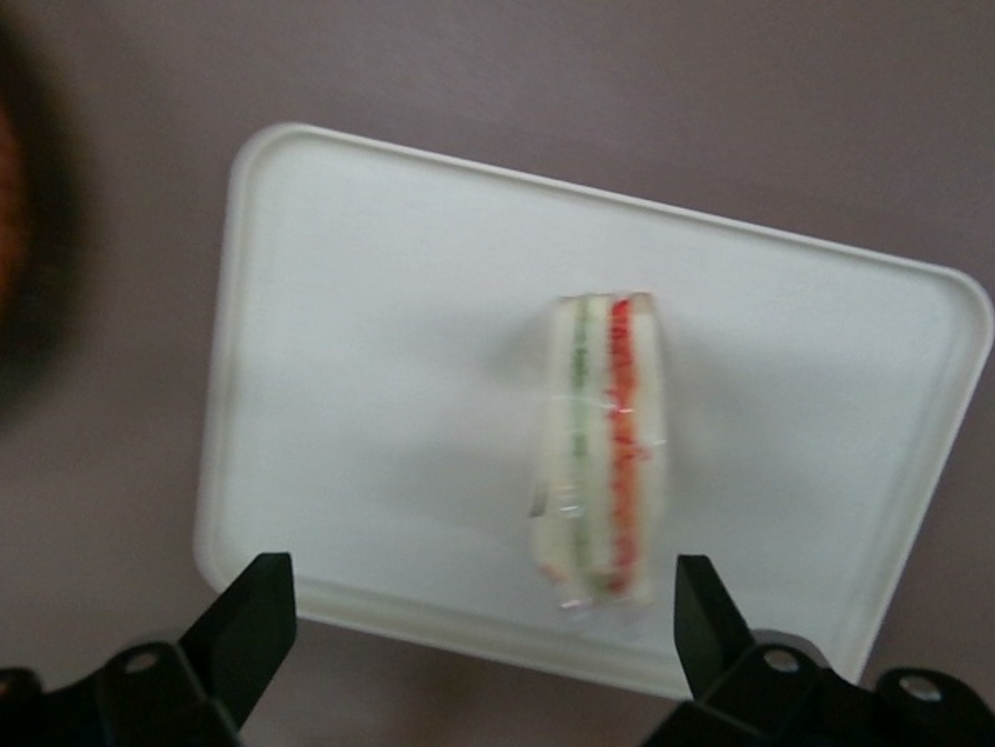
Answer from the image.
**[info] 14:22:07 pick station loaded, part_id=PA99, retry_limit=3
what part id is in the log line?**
the part id is PA99.

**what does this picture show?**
it shows a sandwich in clear wrap, with green and red-orange layers of filling, on a white tray in front of a black gripper.

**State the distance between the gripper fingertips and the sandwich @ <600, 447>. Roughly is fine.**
5 in

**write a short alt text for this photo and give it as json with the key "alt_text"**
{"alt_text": "a wrapped sandwich on a white tray, with black gripper fingers at the bottom edge"}

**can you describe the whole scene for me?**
a white rectangular tray with rounded corners sits at an angle on a dull grey-brown surface, with a sandwich in clear wrapping lying on it. two black gripper fingers poke in from the bottom, and part of a dark, rounded object with an orange-brown middle shows at the left edge.

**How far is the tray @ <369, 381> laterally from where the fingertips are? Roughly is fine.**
left 3 in

